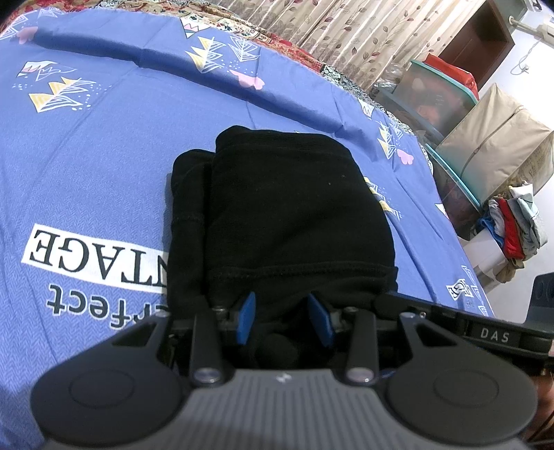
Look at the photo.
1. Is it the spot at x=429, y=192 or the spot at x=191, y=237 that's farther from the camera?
spot at x=429, y=192
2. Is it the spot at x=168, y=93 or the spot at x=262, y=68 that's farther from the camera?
spot at x=262, y=68
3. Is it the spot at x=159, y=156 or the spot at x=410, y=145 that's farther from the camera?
spot at x=410, y=145
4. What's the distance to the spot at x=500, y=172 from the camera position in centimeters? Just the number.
65.6
